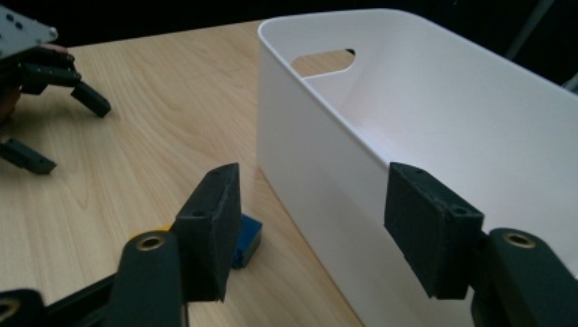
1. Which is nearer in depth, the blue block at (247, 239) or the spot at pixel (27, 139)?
The blue block at (247, 239).
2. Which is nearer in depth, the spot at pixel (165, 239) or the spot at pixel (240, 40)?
The spot at pixel (165, 239).
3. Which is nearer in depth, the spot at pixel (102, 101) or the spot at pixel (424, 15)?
The spot at pixel (102, 101).
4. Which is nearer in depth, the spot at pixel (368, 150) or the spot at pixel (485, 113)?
The spot at pixel (368, 150).
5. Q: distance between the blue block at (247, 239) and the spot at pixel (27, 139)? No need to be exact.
27 cm.
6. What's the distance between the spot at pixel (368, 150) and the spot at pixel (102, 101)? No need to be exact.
32 cm.
